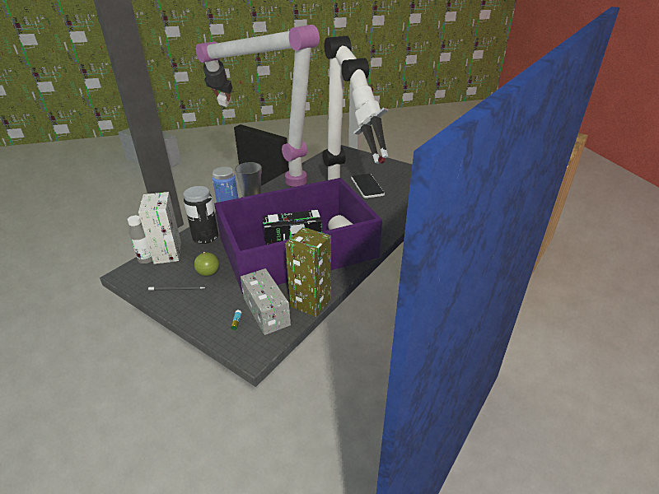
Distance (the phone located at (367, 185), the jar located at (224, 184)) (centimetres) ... 49
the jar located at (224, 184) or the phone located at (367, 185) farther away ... phone
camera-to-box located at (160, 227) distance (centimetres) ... 114
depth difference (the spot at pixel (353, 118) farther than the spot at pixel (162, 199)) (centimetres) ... 128
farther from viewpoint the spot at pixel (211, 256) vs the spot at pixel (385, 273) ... spot at pixel (385, 273)
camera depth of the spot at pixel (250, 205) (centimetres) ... 125
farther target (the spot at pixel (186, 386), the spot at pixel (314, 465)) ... spot at pixel (186, 386)
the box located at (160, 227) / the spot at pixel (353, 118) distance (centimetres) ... 155
